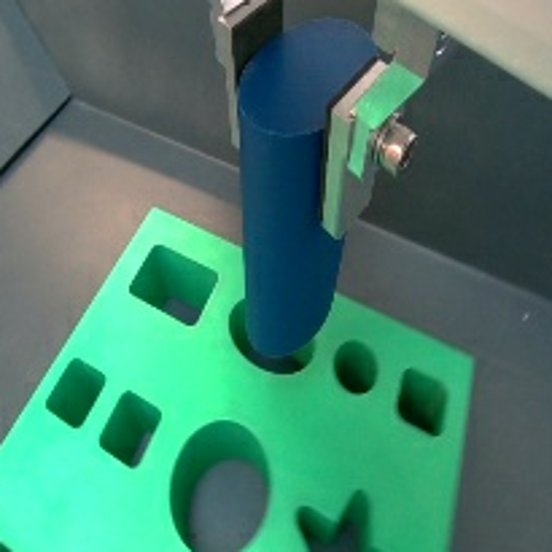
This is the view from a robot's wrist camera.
**From this vantage point, how far off is the point at <477, 521>, in meters? Leave out the unit.**
0.259

**Identify whichever of the point at <512, 467> and the point at <205, 17> lies farther from the camera.**
point at <205, 17>

**Camera-to-point at <410, 496> range, in meters? Leave out the unit.**
0.218

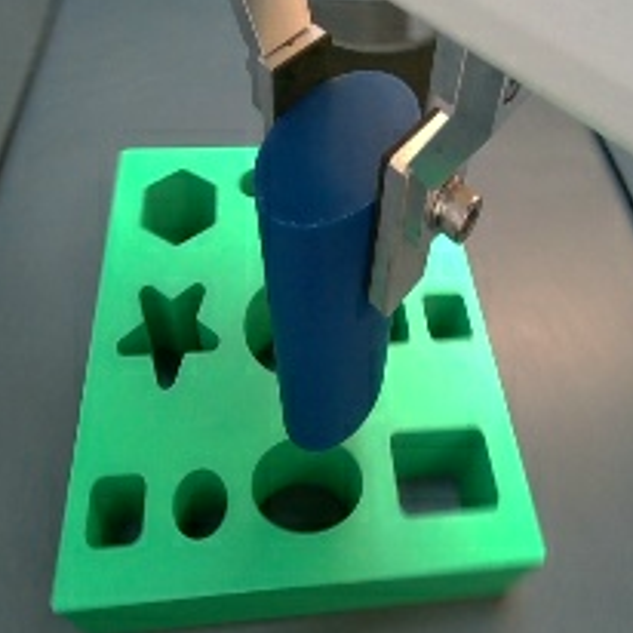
**From this vantage point, how far off is the point at <339, 207>, in meters? Leave out the unit.**
0.120

**Identify whichever of the point at <394, 533> and the point at <554, 124> lies farther from the camera.**
point at <554, 124>

**Camera-to-point at <563, 570> range, in meters? Leave out the unit.**
0.277

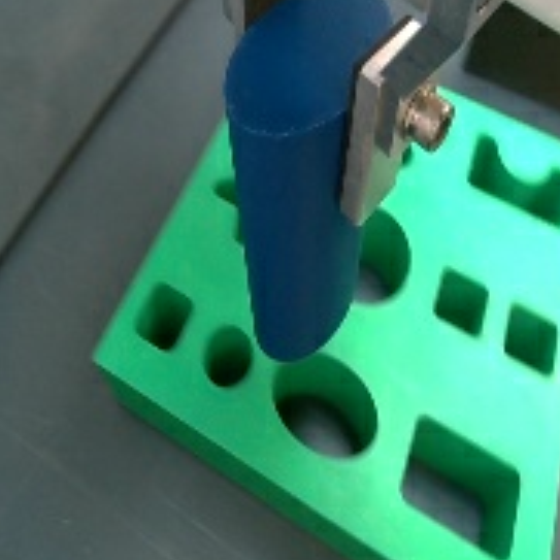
**From this vantage point, how far off is the point at <317, 558>, in meters? Leave out the unit.**
0.267

**Identify whichever of the point at <190, 29> and the point at <490, 487> lies farther from the camera.**
point at <190, 29>

**Camera-to-point at <329, 94> range, in meters? Leave out the unit.**
0.121

